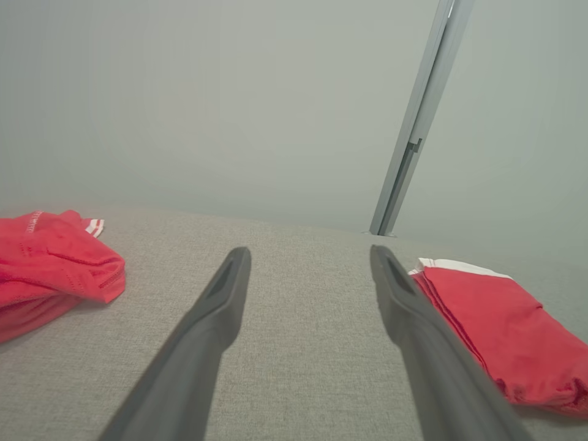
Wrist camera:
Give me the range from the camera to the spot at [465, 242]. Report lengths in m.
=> 0.831
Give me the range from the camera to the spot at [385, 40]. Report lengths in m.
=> 0.617
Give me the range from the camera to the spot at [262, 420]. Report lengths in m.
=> 0.192
